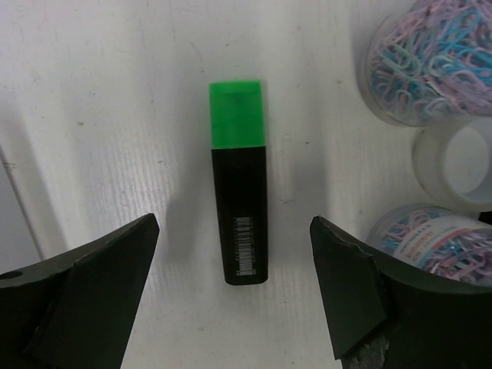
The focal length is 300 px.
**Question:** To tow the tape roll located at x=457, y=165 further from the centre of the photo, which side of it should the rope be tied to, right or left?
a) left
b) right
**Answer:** b

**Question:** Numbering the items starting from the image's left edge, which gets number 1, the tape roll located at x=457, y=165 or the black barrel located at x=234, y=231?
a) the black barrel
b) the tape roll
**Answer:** a

